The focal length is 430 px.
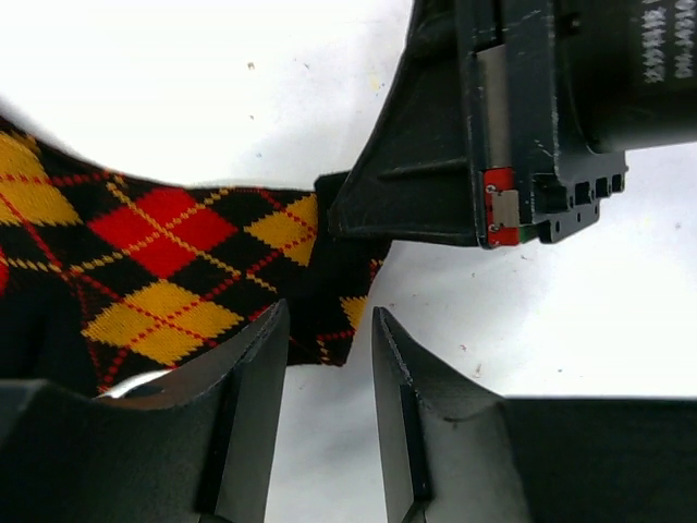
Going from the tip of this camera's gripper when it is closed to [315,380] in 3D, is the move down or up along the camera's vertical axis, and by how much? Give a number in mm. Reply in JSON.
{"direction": "down", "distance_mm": 36}

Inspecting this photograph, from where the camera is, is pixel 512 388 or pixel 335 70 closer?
pixel 335 70

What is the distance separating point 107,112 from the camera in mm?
176

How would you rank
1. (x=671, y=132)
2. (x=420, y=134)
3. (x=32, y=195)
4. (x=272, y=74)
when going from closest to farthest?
(x=671, y=132) → (x=420, y=134) → (x=32, y=195) → (x=272, y=74)

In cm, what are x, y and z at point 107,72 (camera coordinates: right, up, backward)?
(-10.0, 8.0, -17.6)

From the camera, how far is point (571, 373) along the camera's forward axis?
225 millimetres

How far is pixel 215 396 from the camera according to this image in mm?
72

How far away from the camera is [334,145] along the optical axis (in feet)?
0.646

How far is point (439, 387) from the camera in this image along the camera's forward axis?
0.258ft

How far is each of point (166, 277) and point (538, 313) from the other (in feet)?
0.595

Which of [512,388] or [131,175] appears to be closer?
[131,175]

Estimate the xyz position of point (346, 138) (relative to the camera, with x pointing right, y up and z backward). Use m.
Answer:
(0.000, 0.058, -0.198)

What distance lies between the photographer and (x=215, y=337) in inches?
7.21

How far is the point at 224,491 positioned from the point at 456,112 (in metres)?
0.117

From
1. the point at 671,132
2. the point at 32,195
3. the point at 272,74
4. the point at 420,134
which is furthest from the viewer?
the point at 272,74

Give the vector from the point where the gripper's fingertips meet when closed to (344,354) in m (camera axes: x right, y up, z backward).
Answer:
(0.005, -0.024, -0.046)

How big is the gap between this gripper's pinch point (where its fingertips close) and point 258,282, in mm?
51

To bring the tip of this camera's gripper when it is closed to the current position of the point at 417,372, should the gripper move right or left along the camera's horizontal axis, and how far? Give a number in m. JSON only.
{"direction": "right", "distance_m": 0.020}

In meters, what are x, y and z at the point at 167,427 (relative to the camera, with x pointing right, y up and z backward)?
(-0.022, -0.020, -0.051)

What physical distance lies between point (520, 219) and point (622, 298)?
0.172 m

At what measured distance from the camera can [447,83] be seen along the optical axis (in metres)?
0.131

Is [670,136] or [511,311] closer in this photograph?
[670,136]

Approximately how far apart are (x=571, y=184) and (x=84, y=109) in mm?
183

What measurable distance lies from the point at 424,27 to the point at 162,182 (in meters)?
0.121

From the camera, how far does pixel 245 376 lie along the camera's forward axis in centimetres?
8.8

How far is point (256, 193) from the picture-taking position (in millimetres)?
188

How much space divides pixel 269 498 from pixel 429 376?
14.3 cm
